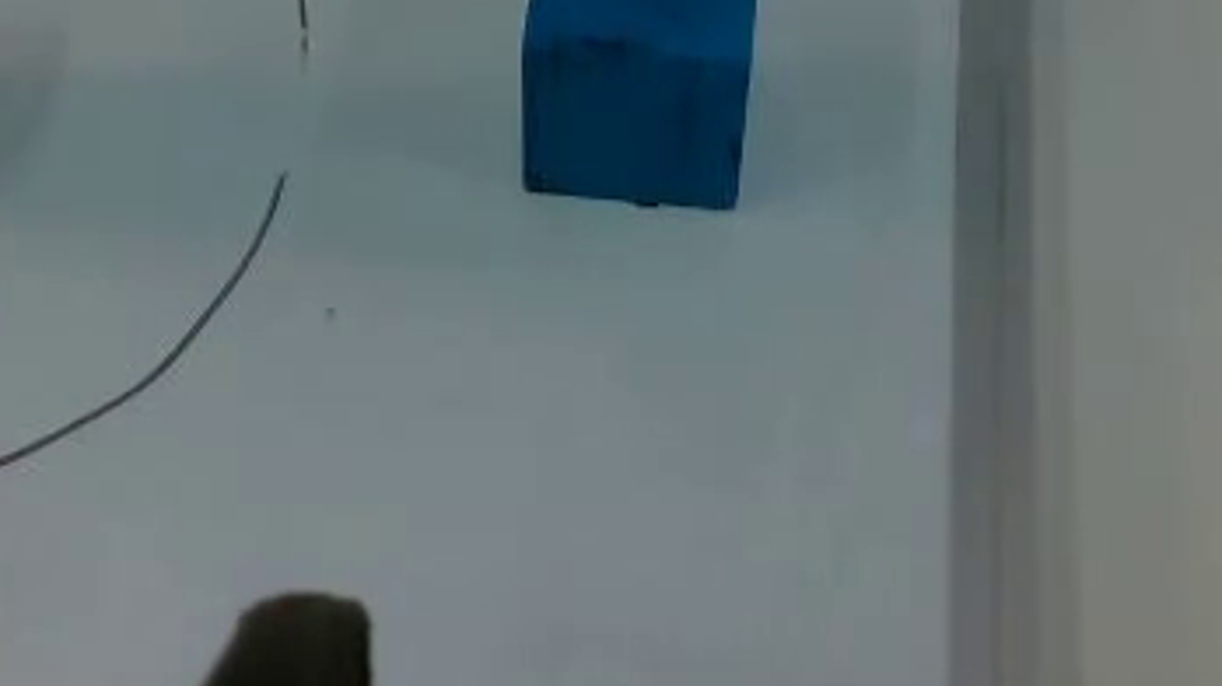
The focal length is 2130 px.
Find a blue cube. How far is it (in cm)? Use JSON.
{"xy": [646, 43], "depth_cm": 44.3}
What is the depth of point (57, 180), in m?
0.50
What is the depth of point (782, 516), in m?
0.42
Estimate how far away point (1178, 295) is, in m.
0.46
